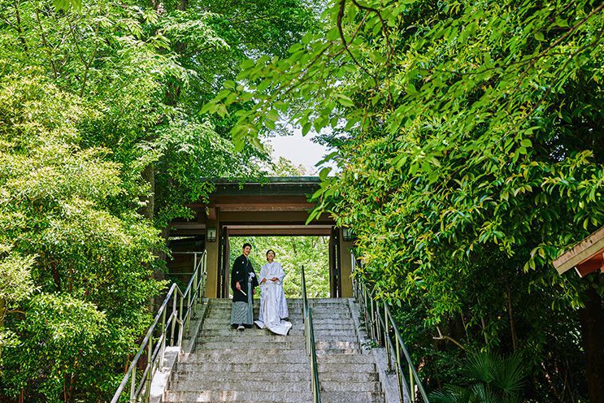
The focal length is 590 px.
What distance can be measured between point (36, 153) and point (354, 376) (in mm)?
5149

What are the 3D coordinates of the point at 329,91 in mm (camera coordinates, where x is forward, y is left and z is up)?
(3496, -161, 649)

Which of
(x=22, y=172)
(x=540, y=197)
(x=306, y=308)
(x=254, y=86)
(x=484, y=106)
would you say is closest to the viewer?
(x=254, y=86)

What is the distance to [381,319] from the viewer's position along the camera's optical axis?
9571 millimetres

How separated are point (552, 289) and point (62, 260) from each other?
5881 mm

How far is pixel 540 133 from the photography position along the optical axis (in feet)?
17.9

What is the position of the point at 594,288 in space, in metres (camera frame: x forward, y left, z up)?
(6.49, -3.09, -0.92)

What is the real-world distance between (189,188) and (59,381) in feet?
16.0

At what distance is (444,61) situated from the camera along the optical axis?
19.4 ft

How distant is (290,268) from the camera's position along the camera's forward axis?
2324 centimetres

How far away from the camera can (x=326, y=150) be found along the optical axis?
13373 millimetres

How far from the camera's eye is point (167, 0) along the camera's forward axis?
11.5 meters

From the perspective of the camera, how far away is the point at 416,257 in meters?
6.13

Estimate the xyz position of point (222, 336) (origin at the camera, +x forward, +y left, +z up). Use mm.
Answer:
(10053, 1357, -2299)

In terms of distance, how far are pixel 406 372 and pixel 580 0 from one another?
6270mm

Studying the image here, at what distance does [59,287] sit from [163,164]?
11.7ft

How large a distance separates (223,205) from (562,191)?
30.7 ft

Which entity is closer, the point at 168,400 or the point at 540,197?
the point at 540,197

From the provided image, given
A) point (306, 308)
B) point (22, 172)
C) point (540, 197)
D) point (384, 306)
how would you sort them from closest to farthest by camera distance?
point (540, 197) < point (22, 172) < point (384, 306) < point (306, 308)

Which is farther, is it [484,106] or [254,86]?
[484,106]

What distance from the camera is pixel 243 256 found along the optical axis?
10941mm

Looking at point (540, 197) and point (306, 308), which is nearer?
point (540, 197)

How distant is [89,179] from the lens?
7.24 metres
